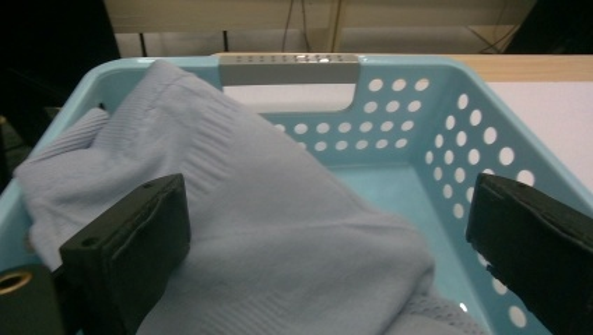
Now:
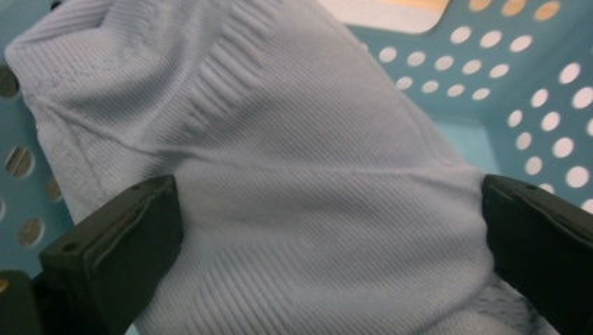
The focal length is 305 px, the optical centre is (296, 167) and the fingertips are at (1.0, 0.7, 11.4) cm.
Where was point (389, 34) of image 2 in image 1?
[319, 114]
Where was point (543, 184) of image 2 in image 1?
[457, 204]
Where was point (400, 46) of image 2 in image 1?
[330, 121]
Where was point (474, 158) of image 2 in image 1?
[409, 192]
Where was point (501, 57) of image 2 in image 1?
[405, 117]
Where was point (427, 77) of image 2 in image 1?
[357, 138]
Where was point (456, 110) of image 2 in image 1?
[387, 158]
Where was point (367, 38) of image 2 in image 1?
[303, 120]
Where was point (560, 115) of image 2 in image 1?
[452, 152]
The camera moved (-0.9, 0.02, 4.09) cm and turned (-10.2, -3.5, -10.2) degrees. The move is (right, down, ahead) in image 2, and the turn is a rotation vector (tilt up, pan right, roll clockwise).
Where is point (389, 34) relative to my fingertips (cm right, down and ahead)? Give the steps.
In image 1: (319, 114)
Lens distortion: small
With the camera's turn undone = (319, 114) rotated by (10.2, 3.5, 10.2) degrees = (354, 62)
Shift in x = 354 - 389 = -35 px
Pixels from centre = 354 - 296 = 58 px
Depth = (focal length * move right - pixels from centre * move ahead) / shift = (305 * (-0.9) - 58 * 4.09) / (-35) = (-274.5 - 237.22) / (-35) = -511.72 / (-35) = 14.6 cm
Right of the camera = (x - centre x) * depth / focal length = (389 - 296) * 14.6 / 305 = 4.5 cm
Down from the camera = (y - centre y) * depth / focal length = (34 - 167) * 14.6 / 305 = -6.4 cm
From the fingertips = (right, down, depth) - fingertips = (4.5, -6.4, 14.6) - (1.0, 0.7, 11.4) = (3.5, -7.1, 3.2) cm
If I closed now, would that point be between the fingertips? no
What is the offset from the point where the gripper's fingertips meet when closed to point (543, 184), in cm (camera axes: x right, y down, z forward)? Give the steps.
In image 1: (457, 204)
Lens distortion: small
With the camera's turn undone = (457, 204) rotated by (10.2, 3.5, 10.2) degrees = (475, 180)
Shift in x = 475 - 543 = -68 px
Pixels from centre = 475 - 296 = 179 px
Depth = (focal length * move right - pixels from centre * move ahead) / shift = (305 * (-0.9) - 179 * 4.09) / (-68) = (-274.5 - 732.11) / (-68) = -1006.61 / (-68) = 14.8 cm
Right of the camera = (x - centre x) * depth / focal length = (543 - 296) * 14.8 / 305 = 12.0 cm
Down from the camera = (y - centre y) * depth / focal length = (184 - 167) * 14.8 / 305 = 0.8 cm
From the fingertips = (right, down, depth) - fingertips = (12.0, 0.8, 14.8) - (1.0, 0.7, 11.4) = (11.0, 0.1, 3.4) cm
If I closed now, would that point be between the fingertips? no
